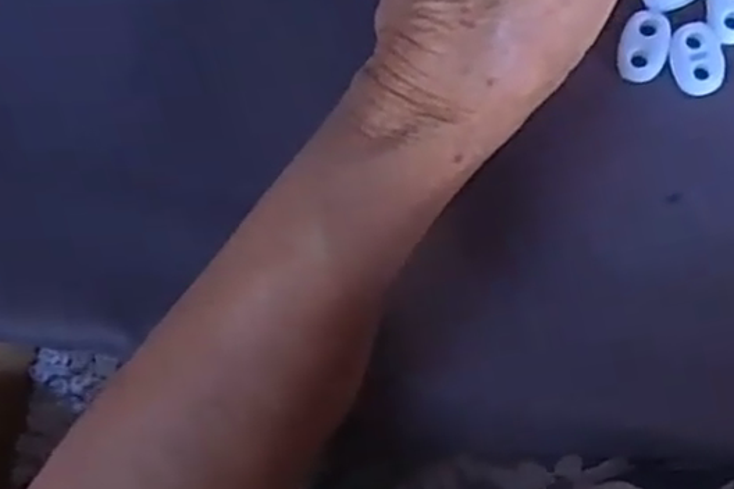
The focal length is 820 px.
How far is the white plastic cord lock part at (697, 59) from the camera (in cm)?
25.6
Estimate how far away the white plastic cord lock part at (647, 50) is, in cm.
25.8
